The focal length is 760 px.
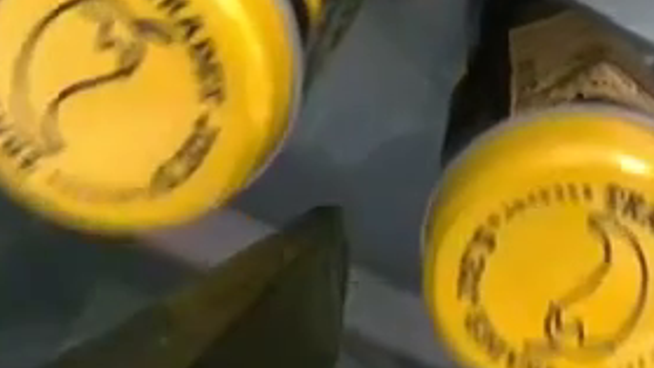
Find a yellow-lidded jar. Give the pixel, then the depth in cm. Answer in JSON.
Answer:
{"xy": [577, 249], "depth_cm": 11.0}

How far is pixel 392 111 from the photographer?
0.226 metres

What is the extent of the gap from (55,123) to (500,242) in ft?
0.215

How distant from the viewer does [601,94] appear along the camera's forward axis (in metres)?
0.116

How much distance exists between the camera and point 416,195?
0.782ft

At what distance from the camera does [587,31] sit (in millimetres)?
141

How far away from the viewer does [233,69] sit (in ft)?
0.343

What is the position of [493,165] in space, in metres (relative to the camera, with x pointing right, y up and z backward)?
(0.025, 0.003, -0.110)

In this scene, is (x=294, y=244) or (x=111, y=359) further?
(x=294, y=244)

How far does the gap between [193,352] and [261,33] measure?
0.049m

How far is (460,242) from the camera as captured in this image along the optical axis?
0.376ft

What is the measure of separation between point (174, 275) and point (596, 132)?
19.3cm

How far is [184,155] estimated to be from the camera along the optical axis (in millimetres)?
111

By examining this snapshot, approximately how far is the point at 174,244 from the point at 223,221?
2.0cm

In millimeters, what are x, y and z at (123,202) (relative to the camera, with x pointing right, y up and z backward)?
(-28, -2, -116)

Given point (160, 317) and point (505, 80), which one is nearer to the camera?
point (160, 317)

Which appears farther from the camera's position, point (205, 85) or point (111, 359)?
point (205, 85)

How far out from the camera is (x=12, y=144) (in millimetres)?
117
